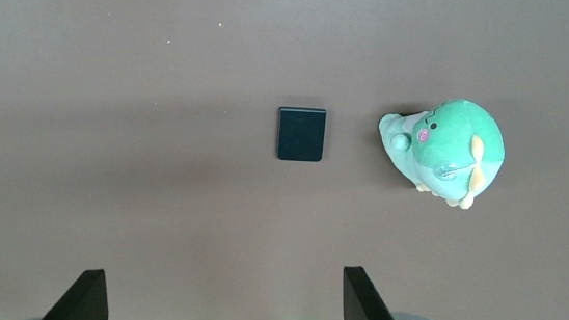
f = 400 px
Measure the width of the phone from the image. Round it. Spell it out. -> seven centimetres
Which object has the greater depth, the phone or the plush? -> the phone
